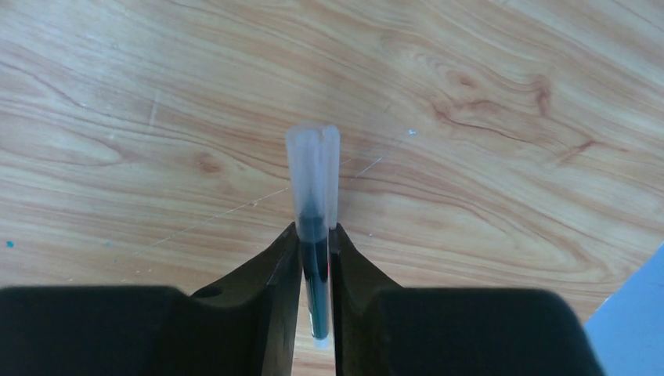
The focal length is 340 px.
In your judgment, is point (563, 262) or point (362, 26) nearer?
point (362, 26)

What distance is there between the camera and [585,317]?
8.96 inches

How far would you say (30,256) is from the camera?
0.14m

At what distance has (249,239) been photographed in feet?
0.50

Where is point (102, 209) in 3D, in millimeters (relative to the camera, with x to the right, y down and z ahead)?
(-91, 9, 134)

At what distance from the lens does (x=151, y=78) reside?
114 millimetres

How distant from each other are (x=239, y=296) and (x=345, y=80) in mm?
87

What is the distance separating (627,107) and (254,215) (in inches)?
6.87

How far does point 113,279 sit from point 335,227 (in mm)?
105

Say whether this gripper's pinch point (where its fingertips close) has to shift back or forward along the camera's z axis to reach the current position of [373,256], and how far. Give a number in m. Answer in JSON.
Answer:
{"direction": "forward", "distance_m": 0.020}

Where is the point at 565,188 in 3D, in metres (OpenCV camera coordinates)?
(0.120, 0.001, 0.168)

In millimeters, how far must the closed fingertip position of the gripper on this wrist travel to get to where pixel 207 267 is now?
54

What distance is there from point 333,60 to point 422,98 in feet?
0.13

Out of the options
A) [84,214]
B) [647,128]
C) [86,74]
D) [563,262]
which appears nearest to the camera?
[86,74]

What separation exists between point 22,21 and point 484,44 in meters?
0.15

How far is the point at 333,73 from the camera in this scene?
123 millimetres

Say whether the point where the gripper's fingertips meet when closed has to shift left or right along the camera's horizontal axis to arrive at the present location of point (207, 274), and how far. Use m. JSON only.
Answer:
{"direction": "left", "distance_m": 0.051}

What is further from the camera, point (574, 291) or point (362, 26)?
point (574, 291)

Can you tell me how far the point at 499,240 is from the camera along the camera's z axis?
17.8cm

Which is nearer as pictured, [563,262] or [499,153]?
[499,153]

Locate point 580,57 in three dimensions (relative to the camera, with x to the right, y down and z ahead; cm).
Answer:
(10.2, -5.2, 13.6)

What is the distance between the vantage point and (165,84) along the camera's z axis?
116 millimetres

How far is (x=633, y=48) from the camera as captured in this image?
0.450ft

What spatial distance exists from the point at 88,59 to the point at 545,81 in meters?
0.17

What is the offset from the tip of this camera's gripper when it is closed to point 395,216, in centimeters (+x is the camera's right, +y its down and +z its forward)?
(3.7, -0.5, 1.0)

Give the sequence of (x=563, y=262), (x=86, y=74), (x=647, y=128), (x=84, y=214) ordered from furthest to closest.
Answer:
(x=563, y=262), (x=647, y=128), (x=84, y=214), (x=86, y=74)

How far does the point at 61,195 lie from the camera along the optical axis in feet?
0.42
